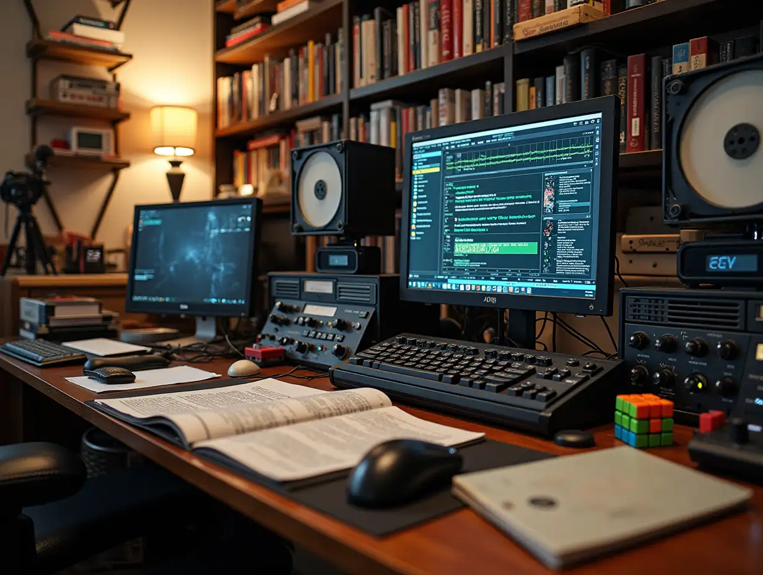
**How far does the open book lie from the point of view of this shot?
[A] 221.2 centimetres [B] 112.5 centimetres**
[B]

**Which object is bigger overall: the white notebook or the open book?
[A] the open book [B] the white notebook**
[A]

**As seen in the photo, which lies farther from the camera: the white notebook or the black keyboard near column 489, row 381?
[A] the black keyboard [B] the white notebook**
[A]

